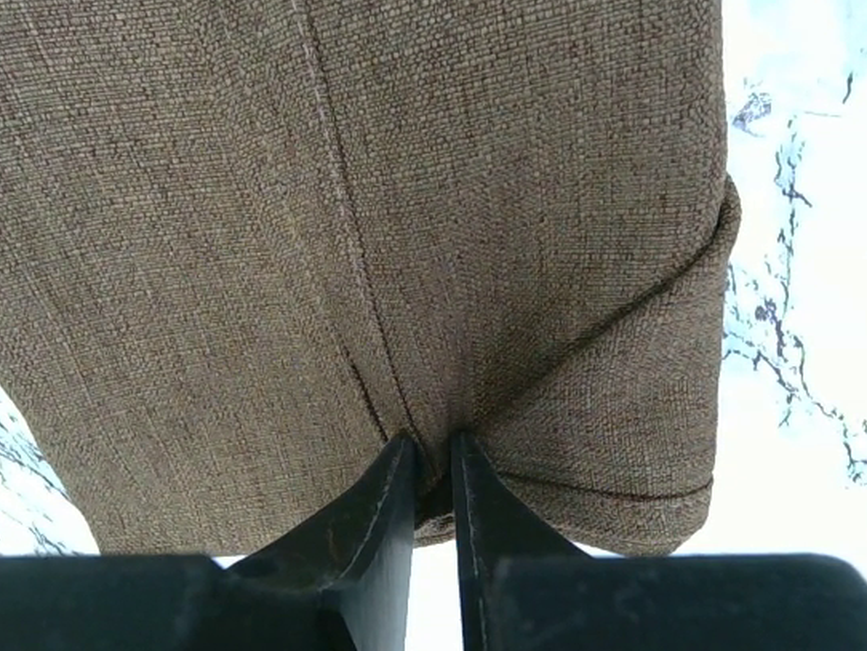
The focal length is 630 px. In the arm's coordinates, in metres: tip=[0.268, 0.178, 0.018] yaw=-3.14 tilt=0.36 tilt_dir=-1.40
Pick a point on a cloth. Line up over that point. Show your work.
Cloth: at (275, 224)
Spot straight below the gripper: (434, 447)
Error right in the image ≈ -0.028 m
Error up in the image ≈ 0.055 m
Image right, in the arm's axes = (cos(yaw), sin(yaw)) = (cos(-3.14), sin(-3.14)) = (-1.000, -0.002)
Image up, in the arm's axes = (-sin(yaw), cos(yaw)) = (0.002, -1.000)
Move = error right × image right + error up × image up = -0.028 × (-1.000, -0.002) + 0.055 × (0.002, -1.000) = (0.028, -0.055) m
Goal = tip + move = (0.268, 0.178) + (0.028, -0.055) = (0.296, 0.123) m
Distance to move = √(0.028² + (-0.055)²) = 0.062 m
Lined up before the move (within 0.02 m)? 0.062 ≥ 0.02, so no
